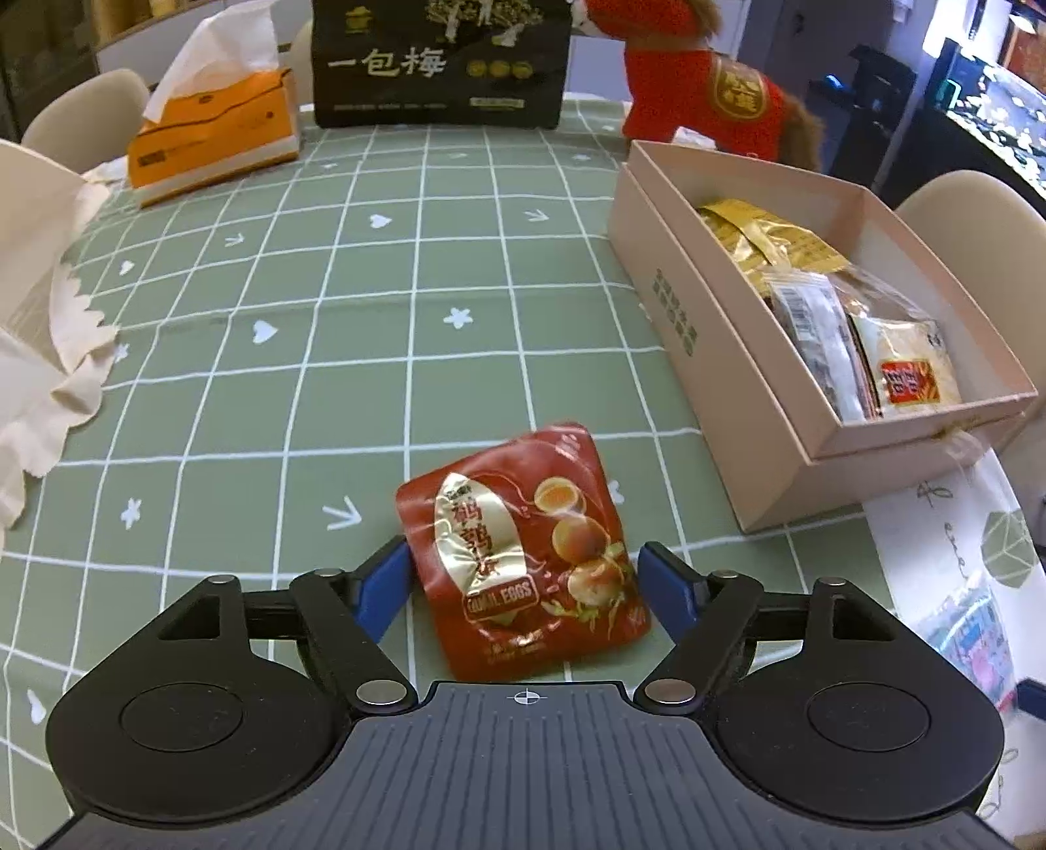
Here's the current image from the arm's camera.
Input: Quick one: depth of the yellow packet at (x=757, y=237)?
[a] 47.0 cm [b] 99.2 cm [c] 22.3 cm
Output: c
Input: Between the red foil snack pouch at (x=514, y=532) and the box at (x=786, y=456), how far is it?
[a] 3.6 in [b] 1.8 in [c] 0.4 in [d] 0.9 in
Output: a
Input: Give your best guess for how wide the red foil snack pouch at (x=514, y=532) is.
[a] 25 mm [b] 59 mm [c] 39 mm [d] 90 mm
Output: b
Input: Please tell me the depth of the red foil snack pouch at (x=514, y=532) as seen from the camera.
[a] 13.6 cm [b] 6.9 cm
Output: a
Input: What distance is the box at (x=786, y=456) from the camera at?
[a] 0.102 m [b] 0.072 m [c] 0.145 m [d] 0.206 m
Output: c
